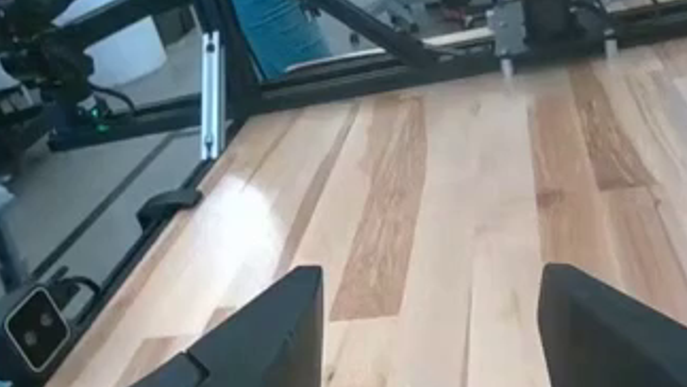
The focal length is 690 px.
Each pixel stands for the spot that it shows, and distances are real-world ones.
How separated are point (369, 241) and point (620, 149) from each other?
0.208m

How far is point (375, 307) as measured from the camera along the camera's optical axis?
1.430 ft

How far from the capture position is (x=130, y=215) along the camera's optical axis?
66.1 centimetres

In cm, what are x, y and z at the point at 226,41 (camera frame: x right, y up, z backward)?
(-13.5, 17.6, -79.9)

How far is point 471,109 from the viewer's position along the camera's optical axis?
0.679 metres

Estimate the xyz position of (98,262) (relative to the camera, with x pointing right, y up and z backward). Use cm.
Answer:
(-20.6, -5.8, -58.9)

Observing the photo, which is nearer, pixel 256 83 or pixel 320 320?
pixel 320 320

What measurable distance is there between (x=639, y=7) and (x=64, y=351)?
0.676 meters

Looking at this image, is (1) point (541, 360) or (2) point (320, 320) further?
(1) point (541, 360)

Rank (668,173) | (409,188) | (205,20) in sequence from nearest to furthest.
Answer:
(668,173) → (409,188) → (205,20)

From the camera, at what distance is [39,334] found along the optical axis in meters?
0.456

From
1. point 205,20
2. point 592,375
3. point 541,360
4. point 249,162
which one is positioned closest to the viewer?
point 592,375

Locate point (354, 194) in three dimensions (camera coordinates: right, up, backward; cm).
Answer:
(0.9, -0.1, -58.1)

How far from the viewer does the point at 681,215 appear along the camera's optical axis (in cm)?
43.3

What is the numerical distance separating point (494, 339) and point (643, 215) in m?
0.144

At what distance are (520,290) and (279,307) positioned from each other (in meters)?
0.347

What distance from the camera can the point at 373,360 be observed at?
0.395 metres

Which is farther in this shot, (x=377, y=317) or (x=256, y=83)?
(x=256, y=83)

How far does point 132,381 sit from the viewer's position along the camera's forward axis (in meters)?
0.437

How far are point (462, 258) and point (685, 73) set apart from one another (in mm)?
326

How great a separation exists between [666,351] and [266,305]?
4.7cm

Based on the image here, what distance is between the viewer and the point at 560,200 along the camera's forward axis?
48.6 cm

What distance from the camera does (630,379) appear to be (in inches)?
2.97
